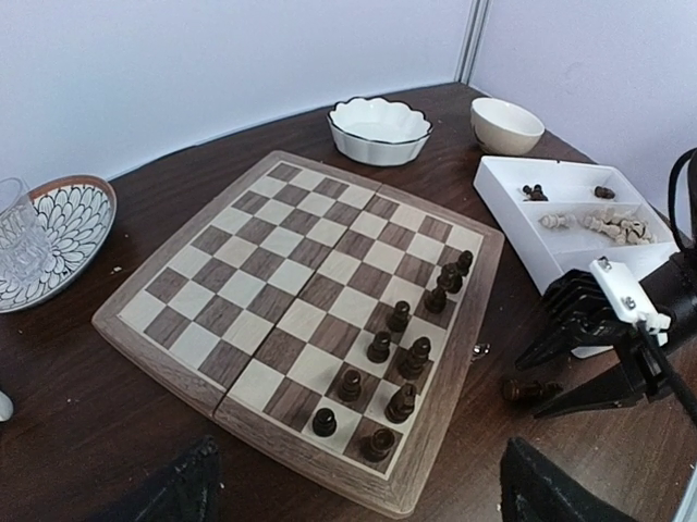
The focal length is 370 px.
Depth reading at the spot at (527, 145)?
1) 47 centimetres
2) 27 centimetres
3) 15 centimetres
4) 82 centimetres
1

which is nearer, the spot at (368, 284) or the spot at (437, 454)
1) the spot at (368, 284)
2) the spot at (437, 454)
2

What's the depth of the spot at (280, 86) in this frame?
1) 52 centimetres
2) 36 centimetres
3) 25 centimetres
1

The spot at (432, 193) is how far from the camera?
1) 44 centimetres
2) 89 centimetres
1

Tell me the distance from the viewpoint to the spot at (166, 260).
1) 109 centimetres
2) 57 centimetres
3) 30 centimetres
3

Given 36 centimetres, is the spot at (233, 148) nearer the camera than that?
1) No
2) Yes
1

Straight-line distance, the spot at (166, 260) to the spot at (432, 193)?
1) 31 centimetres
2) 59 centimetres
1

